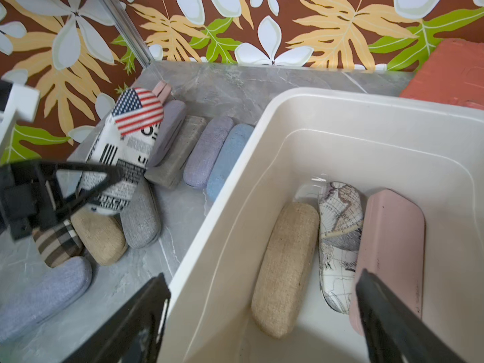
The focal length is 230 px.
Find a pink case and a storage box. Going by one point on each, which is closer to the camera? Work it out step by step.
Pink case: at (392, 243), depth: about 27.2 cm
Storage box: at (454, 157), depth: about 22.9 cm
Compare the depths: 22.9 < 27.2
Closer: storage box
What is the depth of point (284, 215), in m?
0.324
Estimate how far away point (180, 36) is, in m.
0.680
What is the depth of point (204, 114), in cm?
55.6
